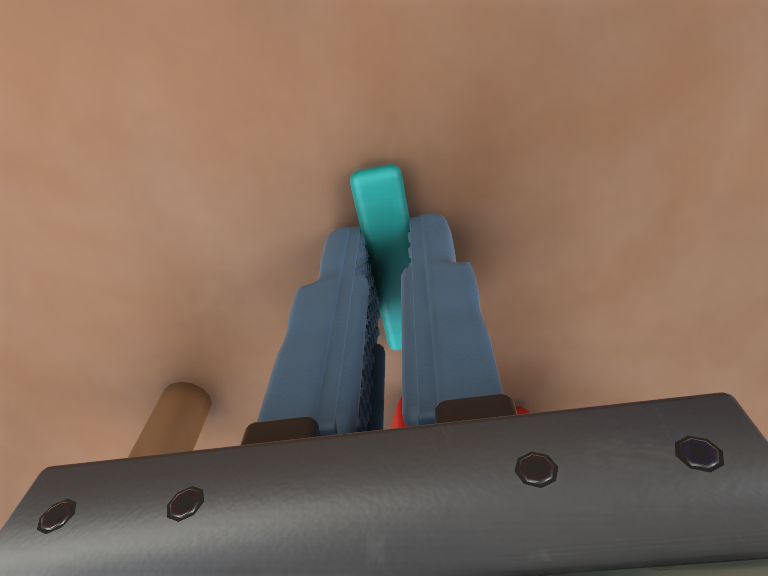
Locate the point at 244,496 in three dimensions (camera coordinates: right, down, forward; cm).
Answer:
(-1.7, 2.6, 6.3)

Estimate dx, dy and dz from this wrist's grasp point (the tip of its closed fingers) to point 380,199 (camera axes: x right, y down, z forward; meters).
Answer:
(-0.004, -0.016, -0.017)

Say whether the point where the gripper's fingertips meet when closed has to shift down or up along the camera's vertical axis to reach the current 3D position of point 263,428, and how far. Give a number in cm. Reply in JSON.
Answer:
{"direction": "down", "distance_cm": 3.1}

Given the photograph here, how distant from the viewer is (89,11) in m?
0.12

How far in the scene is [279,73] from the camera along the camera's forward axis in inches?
4.92

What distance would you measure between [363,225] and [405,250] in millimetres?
14

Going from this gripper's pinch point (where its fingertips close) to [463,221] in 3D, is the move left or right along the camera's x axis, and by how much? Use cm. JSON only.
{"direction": "right", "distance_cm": 2.0}

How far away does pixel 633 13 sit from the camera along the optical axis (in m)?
0.12

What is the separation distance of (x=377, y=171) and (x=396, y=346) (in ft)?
0.19

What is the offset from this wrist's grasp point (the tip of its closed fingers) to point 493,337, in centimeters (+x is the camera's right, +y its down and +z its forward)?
(3.3, 2.4, 1.5)

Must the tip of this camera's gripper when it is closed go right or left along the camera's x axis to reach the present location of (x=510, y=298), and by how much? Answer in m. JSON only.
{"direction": "right", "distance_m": 0.037}

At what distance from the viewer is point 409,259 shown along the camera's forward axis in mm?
147

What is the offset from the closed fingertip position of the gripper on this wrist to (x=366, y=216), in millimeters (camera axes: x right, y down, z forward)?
(-8, -12, -15)

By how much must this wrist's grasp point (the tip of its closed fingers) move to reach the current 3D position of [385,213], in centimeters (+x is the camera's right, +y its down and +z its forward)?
(-0.2, -1.2, -1.5)

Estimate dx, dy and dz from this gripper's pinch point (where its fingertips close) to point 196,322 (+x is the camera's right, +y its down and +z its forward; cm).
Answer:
(-6.5, 1.9, 1.5)

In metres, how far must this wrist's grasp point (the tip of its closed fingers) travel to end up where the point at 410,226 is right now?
0.02

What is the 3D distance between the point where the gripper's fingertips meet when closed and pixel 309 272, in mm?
26

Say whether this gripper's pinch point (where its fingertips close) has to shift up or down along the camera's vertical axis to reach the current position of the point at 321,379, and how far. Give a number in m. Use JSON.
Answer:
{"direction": "down", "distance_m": 0.025}

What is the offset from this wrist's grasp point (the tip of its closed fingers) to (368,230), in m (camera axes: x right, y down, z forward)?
(-0.007, -0.008, -0.012)
